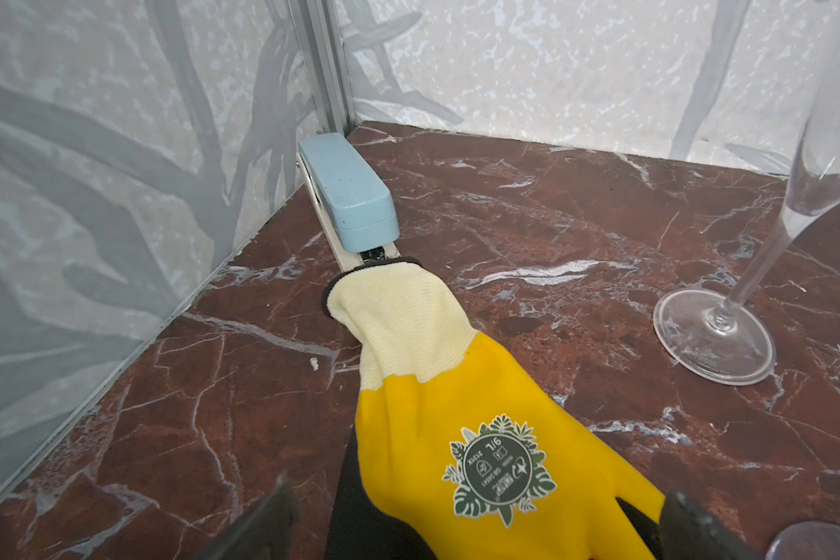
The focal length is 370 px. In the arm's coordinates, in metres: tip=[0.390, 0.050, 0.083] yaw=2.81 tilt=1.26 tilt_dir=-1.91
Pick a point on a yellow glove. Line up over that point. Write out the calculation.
Yellow glove: pixel (479, 463)
Where the gripper would land: (472, 556)
Gap right in the image ≈ 0.003 m
Gap up in the image ≈ 0.031 m
Image right, in the arm's axes = (cos(yaw), sin(yaw)) = (cos(2.81), sin(2.81)) = (-0.946, 0.326)
Image up, in the arm's axes = (-sin(yaw), cos(yaw)) = (-0.326, -0.946)
Move = gap right × image right + gap up × image up = 0.003 × (-0.946, 0.326) + 0.031 × (-0.326, -0.946) = (-0.013, -0.028) m
Target = tip + move = (0.390, 0.050) + (-0.013, -0.028) = (0.377, 0.022) m
Distance to move = √((-0.013)² + (-0.028)²) = 0.031 m
Lined up before the move (within 0.02 m)? 0.031 ≥ 0.02, so no
